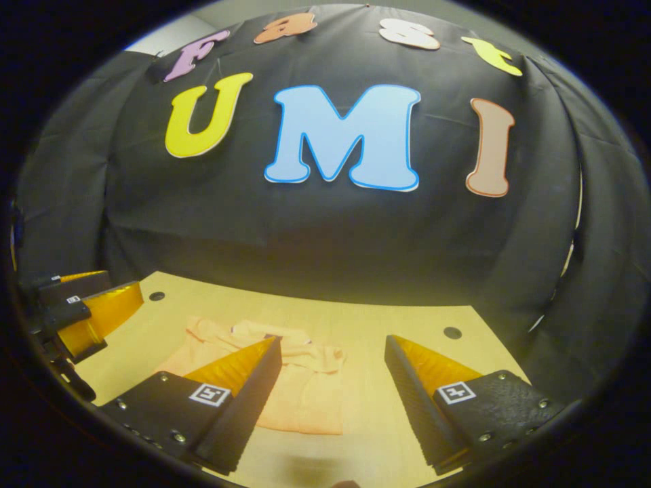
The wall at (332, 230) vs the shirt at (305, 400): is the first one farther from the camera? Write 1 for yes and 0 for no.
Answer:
1
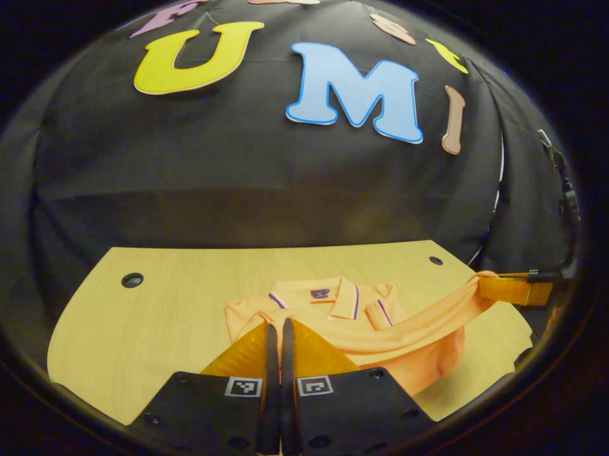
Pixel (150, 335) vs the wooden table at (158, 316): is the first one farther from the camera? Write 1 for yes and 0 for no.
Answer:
0
